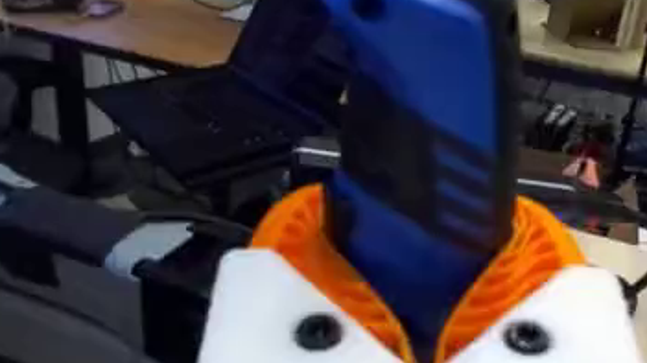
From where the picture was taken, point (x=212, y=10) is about 205.3 cm away.
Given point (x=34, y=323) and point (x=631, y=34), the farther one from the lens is point (x=631, y=34).
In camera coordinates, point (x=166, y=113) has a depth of 100.6 cm.
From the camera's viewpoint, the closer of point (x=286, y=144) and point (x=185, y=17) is point (x=286, y=144).
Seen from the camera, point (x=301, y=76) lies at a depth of 102.1 cm.
